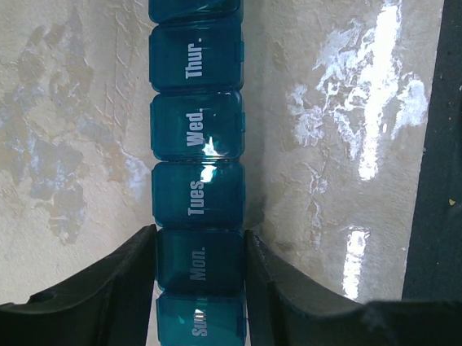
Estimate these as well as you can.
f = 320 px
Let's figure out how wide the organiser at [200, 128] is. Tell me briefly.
The true width of the organiser at [200, 128] is 26 mm.
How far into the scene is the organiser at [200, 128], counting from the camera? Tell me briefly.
Relative to the camera, the organiser at [200, 128] sits at a depth of 130 mm.
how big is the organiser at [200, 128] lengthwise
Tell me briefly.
Physically, the organiser at [200, 128] is about 39 mm in length.
